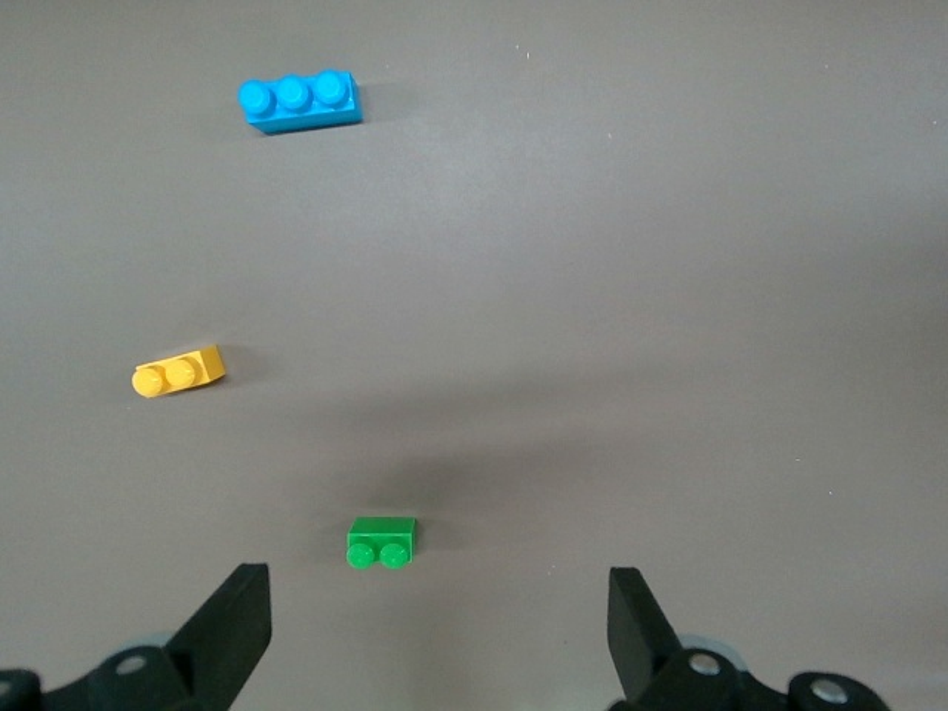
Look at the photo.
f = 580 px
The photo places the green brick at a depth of twenty-two inches.
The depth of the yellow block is twenty inches.
